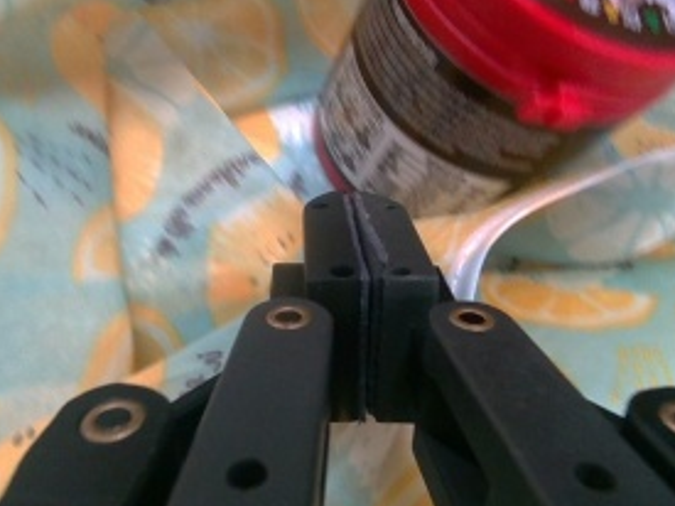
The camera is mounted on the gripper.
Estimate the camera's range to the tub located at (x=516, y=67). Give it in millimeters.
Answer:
about 90 mm
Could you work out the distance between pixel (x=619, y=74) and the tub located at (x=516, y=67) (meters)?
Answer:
about 0.017 m
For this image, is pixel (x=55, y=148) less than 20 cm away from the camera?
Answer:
yes
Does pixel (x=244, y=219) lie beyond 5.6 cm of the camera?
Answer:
yes
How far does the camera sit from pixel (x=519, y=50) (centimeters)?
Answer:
about 8.8 cm
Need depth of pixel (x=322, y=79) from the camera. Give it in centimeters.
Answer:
about 14.0 cm
